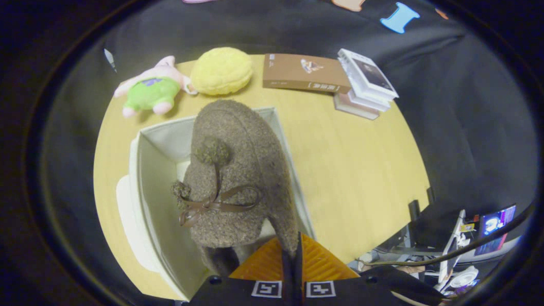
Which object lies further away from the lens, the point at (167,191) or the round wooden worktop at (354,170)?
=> It would be the round wooden worktop at (354,170).
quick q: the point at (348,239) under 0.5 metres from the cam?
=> yes
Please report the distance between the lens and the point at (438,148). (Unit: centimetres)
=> Roughly 71.6 centimetres.
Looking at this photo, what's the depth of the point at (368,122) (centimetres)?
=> Its depth is about 50.3 centimetres.
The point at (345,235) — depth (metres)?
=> Looks like 0.327 metres.
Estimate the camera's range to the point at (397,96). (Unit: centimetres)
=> About 45.8 centimetres.
